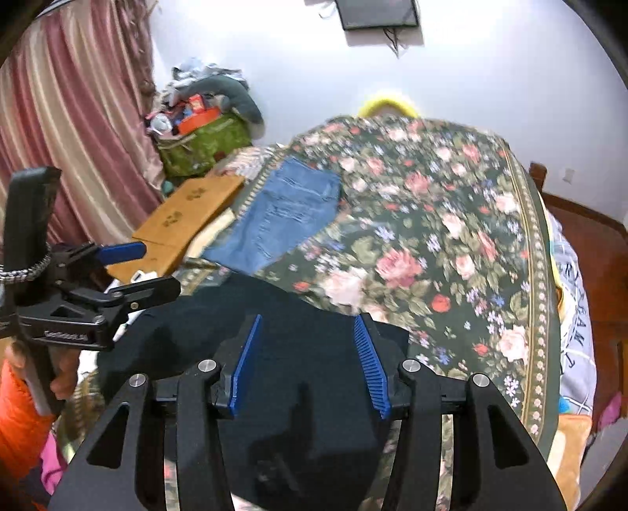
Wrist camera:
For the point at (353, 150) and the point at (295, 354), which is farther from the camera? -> the point at (353, 150)
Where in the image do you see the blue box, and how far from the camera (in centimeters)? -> can't see any blue box
